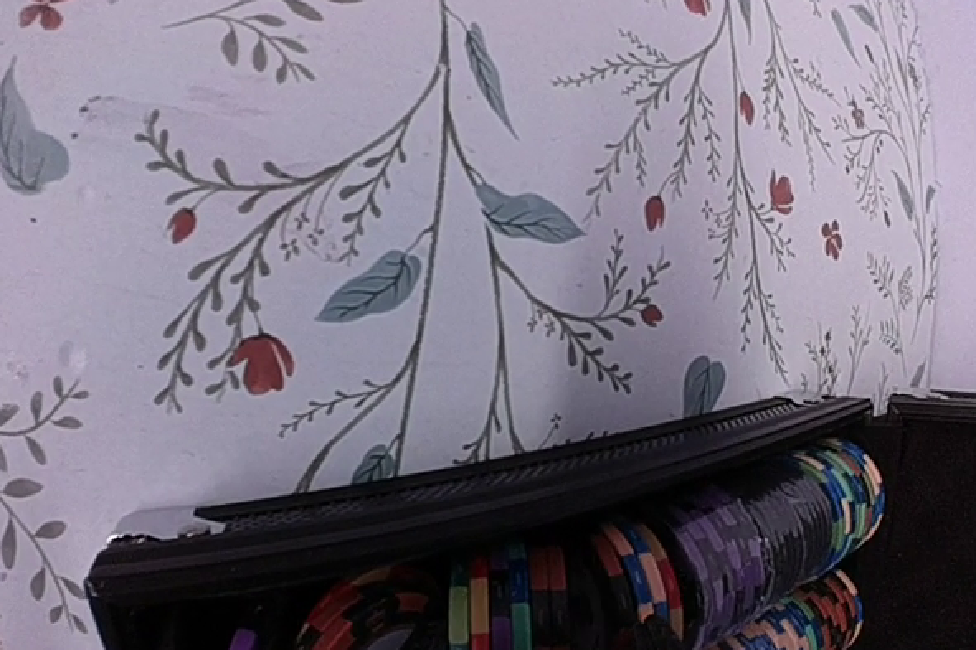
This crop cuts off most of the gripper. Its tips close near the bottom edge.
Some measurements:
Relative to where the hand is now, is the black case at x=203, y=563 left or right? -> Left.
